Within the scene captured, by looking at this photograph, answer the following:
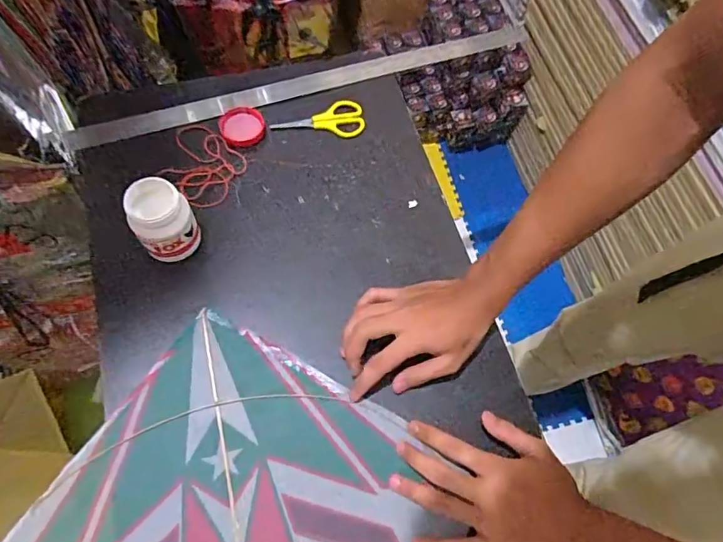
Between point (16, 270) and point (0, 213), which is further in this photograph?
point (16, 270)

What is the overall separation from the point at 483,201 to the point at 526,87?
31.8cm

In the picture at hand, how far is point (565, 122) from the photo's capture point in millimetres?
1262

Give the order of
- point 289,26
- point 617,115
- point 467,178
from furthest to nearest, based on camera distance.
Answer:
point 467,178, point 289,26, point 617,115

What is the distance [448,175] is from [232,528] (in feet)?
3.90

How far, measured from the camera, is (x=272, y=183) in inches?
22.65

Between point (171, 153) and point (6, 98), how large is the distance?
169mm

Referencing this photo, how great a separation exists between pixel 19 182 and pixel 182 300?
273 millimetres

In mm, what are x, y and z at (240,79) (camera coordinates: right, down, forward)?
(-156, -246, 635)

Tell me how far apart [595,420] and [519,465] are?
0.86 m

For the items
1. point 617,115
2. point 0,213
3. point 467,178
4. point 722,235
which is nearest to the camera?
point 617,115

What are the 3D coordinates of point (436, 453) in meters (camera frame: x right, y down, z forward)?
(0.069, 0.169, 0.457)

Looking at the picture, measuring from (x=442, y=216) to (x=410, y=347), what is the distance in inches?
7.00

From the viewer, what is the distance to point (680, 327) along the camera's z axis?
634 millimetres

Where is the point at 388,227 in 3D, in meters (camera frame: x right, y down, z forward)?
(0.031, -0.050, 0.569)

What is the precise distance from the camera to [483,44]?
68.6 centimetres

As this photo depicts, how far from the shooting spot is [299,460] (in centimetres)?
46.3

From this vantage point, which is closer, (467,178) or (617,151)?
(617,151)

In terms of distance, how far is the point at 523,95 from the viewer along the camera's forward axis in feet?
4.30

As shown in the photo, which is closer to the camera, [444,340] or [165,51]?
[444,340]

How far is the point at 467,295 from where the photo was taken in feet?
1.55

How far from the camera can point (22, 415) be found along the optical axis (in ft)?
3.23

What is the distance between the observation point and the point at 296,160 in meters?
0.59
